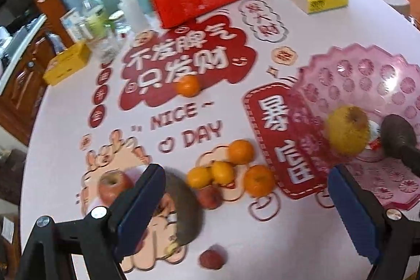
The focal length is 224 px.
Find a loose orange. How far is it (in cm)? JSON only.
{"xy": [259, 180], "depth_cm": 27.8}
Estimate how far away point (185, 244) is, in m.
0.26
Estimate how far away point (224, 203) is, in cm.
30.0
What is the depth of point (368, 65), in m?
0.35
